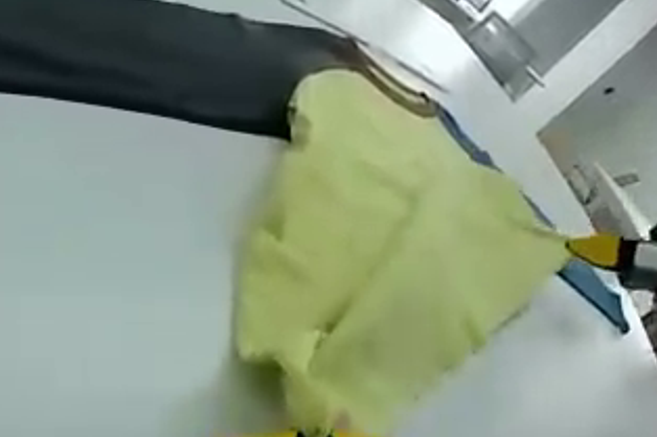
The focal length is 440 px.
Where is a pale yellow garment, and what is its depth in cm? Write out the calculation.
Pixel: (394, 251)
Edges: (277, 172), (459, 363)
Size in the image = sqrt((459 - 277)**2 + (363 - 172)**2) = 264 px
Physical size ~ 14.8 cm
Depth = focal length * physical size / size in the image = 440 * 14.8 / 264 = 24.7 cm
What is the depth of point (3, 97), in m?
0.156
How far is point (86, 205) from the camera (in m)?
0.158
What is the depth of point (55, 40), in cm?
19.3
